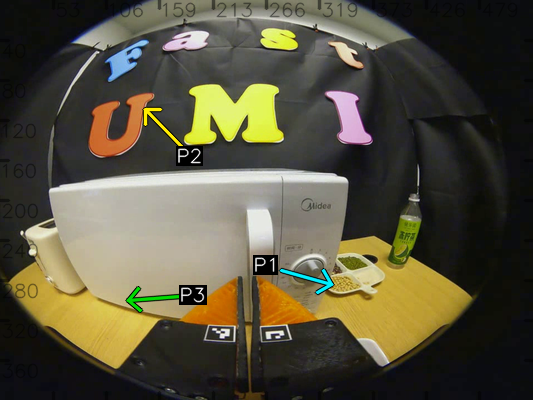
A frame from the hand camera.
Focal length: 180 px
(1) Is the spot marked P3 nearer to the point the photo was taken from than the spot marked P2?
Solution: yes
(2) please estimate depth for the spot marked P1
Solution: about 11.5 in
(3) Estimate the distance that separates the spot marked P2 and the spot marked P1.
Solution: about 32.4 in
